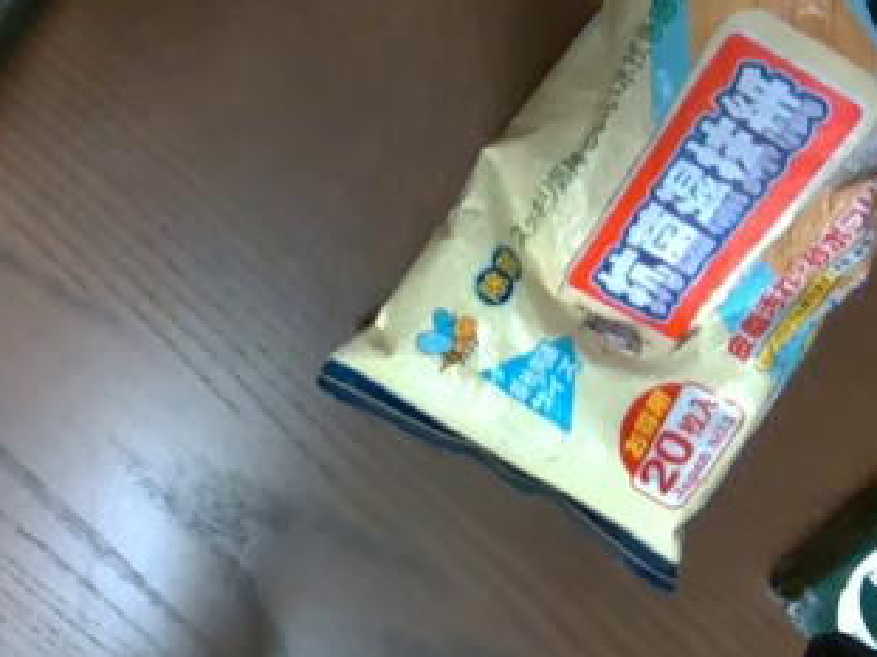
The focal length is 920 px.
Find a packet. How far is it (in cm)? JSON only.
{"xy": [585, 345], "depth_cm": 27.8}
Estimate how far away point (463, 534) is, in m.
0.327
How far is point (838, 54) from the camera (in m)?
0.241
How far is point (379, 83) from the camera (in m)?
0.302
